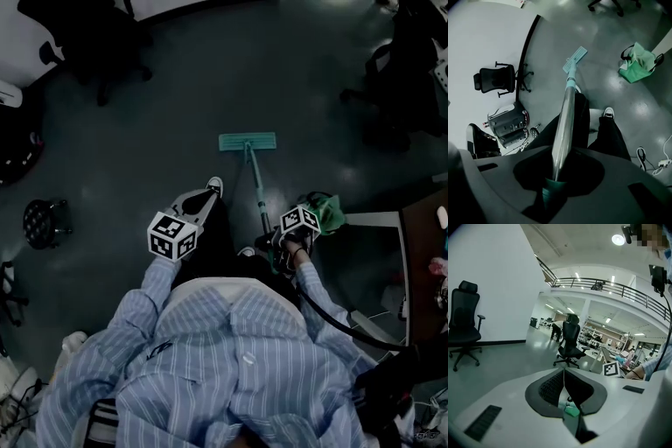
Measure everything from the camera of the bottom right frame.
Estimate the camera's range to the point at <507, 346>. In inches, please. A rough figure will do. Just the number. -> 56
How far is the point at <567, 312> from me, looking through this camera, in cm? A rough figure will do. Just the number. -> 478
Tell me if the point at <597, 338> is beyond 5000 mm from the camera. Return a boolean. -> false
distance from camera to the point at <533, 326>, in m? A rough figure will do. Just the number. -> 4.89
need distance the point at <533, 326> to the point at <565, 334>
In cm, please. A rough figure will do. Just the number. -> 424
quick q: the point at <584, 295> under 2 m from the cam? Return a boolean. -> false
